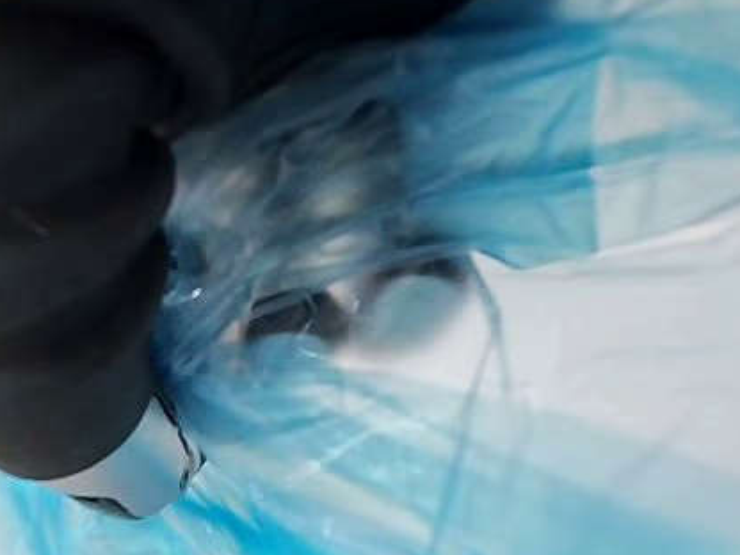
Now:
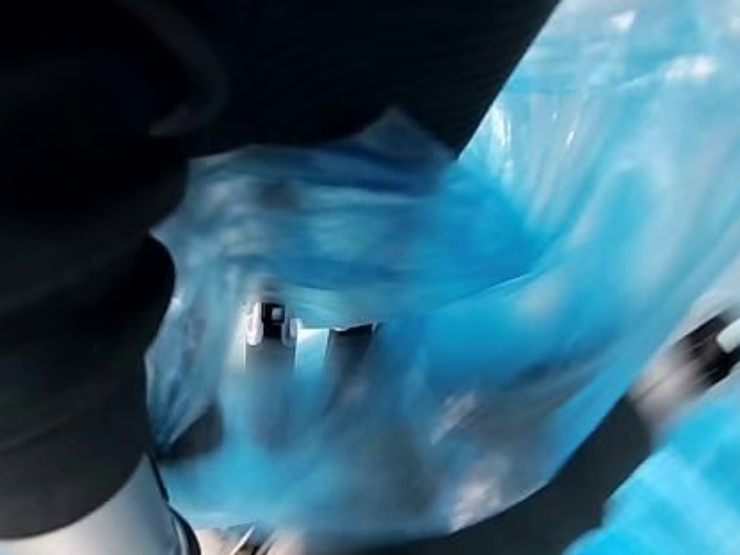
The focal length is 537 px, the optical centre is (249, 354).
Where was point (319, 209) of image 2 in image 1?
moved
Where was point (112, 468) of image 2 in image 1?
on the gripper
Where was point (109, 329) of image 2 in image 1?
on the gripper
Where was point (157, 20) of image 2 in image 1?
on the gripper
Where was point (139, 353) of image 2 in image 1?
on the gripper
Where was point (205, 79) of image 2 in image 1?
on the gripper
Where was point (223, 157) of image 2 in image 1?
on the gripper
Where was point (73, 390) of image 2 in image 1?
on the gripper
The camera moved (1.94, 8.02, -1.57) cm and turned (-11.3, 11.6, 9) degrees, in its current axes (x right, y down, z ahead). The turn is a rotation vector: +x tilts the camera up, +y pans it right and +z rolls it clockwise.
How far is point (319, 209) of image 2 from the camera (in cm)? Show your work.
Match in image 1: it moved, so can't triangulate
Depth: about 8.6 cm
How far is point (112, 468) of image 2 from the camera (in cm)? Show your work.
Match in image 1: it moves with the camera, so can't triangulate
Depth: about 8.3 cm
